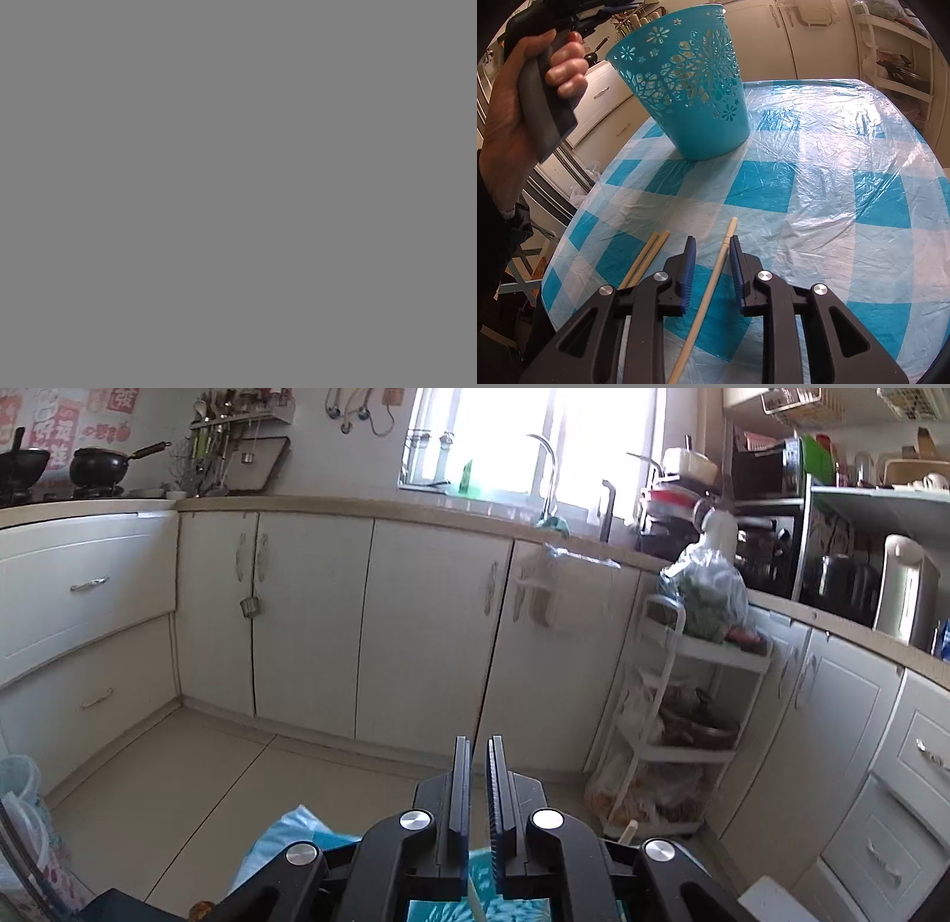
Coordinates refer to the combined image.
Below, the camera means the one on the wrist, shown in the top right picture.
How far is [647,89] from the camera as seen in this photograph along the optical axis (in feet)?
0.455

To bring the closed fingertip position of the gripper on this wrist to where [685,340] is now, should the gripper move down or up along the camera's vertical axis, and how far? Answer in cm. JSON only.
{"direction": "down", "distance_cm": 6.2}

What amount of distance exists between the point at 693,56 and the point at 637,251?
184 mm

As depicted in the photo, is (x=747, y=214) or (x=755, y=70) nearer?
(x=747, y=214)

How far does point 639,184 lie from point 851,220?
0.239 m

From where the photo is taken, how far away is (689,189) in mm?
189

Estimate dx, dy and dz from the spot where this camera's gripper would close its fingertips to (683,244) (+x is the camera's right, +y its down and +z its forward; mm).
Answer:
(-27, 3, 19)

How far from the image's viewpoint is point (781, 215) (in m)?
0.135

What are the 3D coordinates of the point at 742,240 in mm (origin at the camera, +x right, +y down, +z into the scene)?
(22, 32, 134)

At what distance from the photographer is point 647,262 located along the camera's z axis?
147 millimetres

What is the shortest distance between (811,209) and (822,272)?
5.0cm

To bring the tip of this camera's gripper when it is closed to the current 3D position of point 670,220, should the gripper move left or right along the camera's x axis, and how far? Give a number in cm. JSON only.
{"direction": "left", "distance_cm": 4.2}

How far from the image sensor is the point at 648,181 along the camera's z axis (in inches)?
8.78

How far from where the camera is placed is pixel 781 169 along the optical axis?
163mm

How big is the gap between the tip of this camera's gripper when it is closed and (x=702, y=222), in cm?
3.4

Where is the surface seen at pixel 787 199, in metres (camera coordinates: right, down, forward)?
(0.061, 0.002, 0.141)

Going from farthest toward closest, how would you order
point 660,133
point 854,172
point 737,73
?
point 660,133, point 737,73, point 854,172

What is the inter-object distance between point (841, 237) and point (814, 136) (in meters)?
0.120

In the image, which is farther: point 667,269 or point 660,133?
point 660,133

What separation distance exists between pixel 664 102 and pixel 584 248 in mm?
206

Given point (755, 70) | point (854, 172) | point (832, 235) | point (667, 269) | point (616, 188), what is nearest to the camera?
point (667, 269)

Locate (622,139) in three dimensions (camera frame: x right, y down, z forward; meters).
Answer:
(-0.660, -0.423, 1.156)

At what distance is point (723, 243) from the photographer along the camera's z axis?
5.43 inches

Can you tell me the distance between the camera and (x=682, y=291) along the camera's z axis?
0.074 metres

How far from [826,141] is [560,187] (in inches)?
48.52

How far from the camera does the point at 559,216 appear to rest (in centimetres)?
37.4

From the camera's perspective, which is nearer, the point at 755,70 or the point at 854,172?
the point at 854,172
